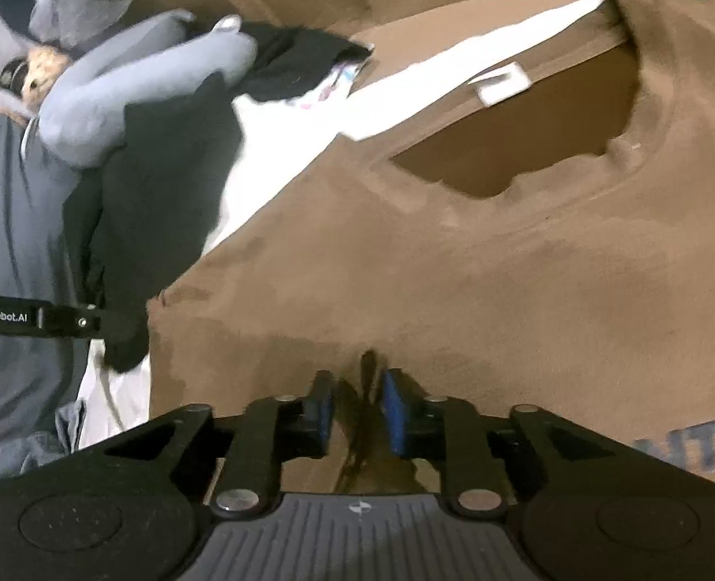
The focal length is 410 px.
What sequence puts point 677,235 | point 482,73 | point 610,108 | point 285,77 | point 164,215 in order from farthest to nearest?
1. point 285,77
2. point 164,215
3. point 482,73
4. point 610,108
5. point 677,235

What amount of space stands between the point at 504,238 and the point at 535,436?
0.289 feet

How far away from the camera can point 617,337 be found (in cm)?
10.9

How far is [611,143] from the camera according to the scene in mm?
132

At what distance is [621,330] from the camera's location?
0.109 meters

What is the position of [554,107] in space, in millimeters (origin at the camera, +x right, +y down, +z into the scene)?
(88, -81, 157)

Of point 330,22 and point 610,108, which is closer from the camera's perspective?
point 610,108

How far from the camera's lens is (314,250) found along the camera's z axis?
214 millimetres

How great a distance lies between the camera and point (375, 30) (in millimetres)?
393

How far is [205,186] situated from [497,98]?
0.202m

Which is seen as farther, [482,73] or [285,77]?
[285,77]

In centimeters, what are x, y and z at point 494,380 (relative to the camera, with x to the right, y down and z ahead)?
(4.5, 3.0, 13.0)

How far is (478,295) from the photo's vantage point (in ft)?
0.480

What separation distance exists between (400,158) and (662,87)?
5.27 inches

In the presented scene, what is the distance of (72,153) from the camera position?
12.52 inches

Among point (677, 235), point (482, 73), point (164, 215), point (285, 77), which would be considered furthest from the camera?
point (285, 77)

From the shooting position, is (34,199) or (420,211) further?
(34,199)

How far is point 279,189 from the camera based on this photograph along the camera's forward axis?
26.9 cm

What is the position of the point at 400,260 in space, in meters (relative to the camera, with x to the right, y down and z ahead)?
(0.018, -0.013, 0.176)

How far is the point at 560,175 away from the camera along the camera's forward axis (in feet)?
0.439

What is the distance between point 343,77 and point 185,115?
5.97 inches

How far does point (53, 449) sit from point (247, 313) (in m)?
0.337

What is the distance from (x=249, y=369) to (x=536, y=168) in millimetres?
167
